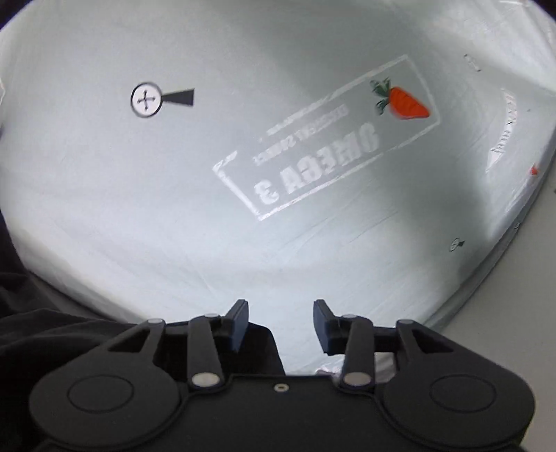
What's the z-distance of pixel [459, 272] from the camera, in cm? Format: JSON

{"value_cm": 49.4}

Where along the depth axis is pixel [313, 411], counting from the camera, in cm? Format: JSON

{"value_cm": 4.6}

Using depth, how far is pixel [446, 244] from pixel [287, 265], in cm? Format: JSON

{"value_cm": 30.2}

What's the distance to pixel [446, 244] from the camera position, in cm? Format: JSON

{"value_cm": 40.8}

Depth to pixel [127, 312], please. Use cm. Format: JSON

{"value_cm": 33.2}

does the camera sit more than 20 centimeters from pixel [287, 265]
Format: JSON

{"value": true}

